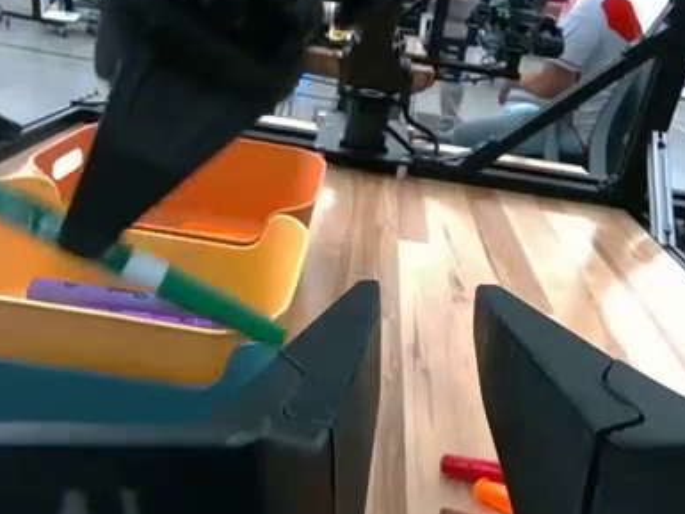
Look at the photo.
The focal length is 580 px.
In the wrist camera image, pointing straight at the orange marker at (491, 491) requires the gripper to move down.
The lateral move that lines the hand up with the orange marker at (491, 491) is 4.5 centimeters right.
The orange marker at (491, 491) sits 30.5 centimeters from the camera.
